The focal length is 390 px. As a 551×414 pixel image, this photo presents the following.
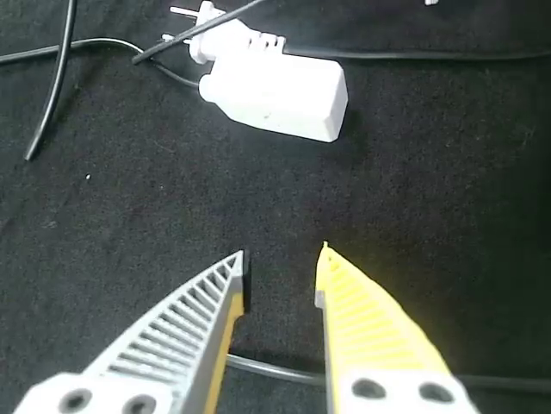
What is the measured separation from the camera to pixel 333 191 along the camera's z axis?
203 mm

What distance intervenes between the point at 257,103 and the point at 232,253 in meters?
0.08

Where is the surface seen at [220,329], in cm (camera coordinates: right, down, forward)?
(-1.4, 3.2, 10.0)

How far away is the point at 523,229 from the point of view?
0.574 feet

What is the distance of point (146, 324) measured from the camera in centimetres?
9.3

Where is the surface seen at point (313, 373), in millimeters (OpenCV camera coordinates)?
(19, 82, 190)

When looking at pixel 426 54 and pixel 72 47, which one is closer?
pixel 426 54

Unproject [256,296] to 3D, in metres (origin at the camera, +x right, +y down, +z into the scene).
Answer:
(-0.009, 0.048, 0.203)

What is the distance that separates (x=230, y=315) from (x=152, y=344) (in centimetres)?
2.6

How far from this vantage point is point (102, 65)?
25.9 cm

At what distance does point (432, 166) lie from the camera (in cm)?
19.1

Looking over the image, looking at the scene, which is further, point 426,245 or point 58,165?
point 58,165

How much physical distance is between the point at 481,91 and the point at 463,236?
7.1cm

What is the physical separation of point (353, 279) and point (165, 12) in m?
0.21

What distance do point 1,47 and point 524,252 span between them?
0.36 m

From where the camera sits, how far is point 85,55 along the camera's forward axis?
0.867 feet

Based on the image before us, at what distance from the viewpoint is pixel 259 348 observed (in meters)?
0.20

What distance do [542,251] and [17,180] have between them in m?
0.31

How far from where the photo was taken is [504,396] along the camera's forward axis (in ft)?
0.54

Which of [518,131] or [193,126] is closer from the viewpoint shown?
[518,131]

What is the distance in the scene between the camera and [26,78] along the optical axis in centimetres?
27.8
